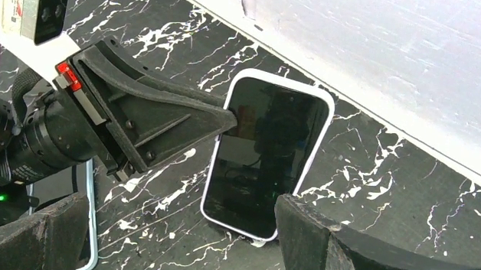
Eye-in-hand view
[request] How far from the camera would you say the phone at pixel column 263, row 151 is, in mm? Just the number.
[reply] 260
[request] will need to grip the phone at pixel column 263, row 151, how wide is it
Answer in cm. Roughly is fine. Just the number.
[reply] 8
